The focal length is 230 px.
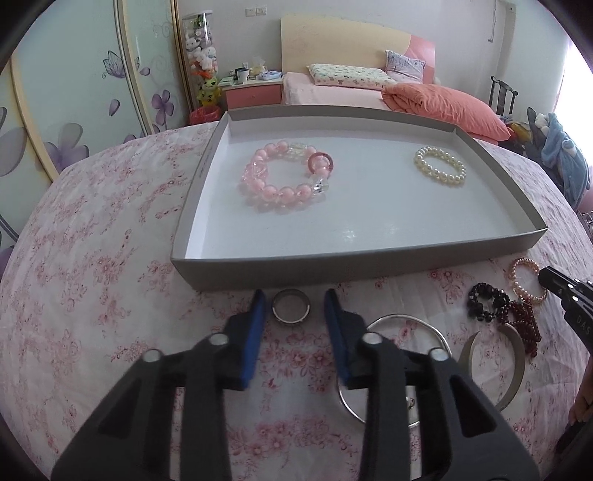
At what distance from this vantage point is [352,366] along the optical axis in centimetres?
6.8

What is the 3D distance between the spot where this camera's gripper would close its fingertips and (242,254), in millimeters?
47

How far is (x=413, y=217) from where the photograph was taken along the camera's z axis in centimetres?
16.9

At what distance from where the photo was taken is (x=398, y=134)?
25.4cm

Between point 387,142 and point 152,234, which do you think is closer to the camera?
point 152,234

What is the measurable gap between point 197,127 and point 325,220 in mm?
256

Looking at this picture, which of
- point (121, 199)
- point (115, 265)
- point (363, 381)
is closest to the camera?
point (363, 381)

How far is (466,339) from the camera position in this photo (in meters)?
0.107

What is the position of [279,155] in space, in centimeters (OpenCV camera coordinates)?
(-1.6, -8.4, 21.1)

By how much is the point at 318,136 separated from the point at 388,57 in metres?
2.046

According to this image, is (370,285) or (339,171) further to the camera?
(339,171)

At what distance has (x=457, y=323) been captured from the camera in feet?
0.375

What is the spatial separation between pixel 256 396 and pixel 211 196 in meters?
0.150

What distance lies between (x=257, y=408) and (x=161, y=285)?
99 millimetres

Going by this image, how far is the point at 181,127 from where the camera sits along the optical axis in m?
1.605

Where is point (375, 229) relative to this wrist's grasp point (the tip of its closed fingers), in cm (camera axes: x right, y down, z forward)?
(5.9, -4.3, 3.1)

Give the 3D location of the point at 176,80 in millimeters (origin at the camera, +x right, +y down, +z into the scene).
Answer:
(-1008, -1369, 1370)

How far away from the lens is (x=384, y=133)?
252 millimetres

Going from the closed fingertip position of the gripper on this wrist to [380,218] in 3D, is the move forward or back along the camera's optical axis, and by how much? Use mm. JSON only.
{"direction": "forward", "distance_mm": 37}

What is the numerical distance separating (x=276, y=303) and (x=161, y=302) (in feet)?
0.249

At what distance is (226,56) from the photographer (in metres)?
1.425

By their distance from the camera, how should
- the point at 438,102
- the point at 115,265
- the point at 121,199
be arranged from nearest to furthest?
the point at 115,265 < the point at 121,199 < the point at 438,102

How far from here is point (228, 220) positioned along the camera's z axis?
16.5 centimetres

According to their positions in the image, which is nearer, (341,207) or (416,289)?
(416,289)

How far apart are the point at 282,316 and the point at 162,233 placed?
0.117m

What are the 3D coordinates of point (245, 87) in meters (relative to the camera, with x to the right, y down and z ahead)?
(-0.390, -1.191, 1.433)

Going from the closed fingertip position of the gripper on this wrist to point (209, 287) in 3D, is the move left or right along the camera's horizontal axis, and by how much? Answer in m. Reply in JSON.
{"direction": "left", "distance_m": 0.051}
